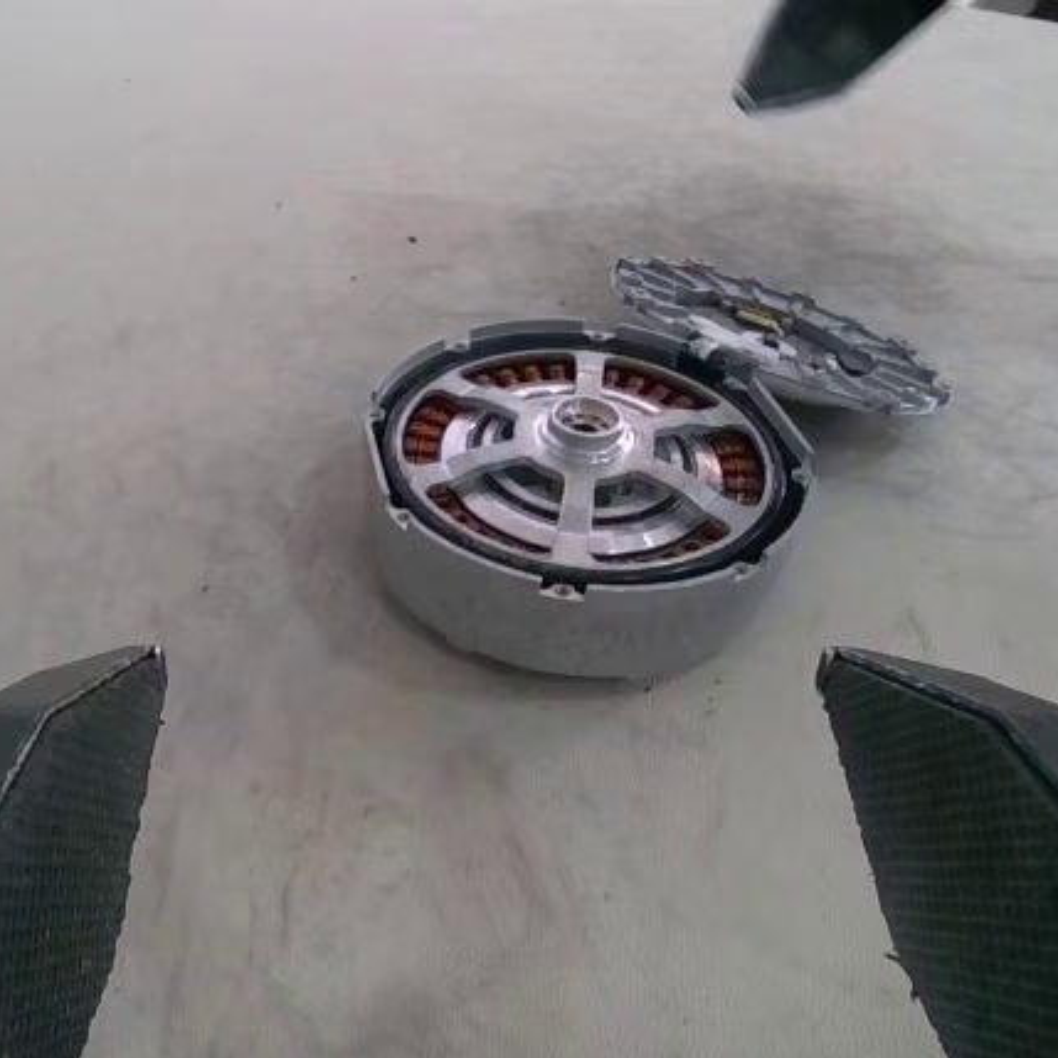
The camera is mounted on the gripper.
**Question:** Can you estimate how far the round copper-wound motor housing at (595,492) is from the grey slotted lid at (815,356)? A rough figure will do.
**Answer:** 4 in.

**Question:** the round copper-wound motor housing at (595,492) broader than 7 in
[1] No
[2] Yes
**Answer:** 1

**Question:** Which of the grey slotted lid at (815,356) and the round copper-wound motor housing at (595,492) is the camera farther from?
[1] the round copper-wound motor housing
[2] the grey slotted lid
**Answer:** 2

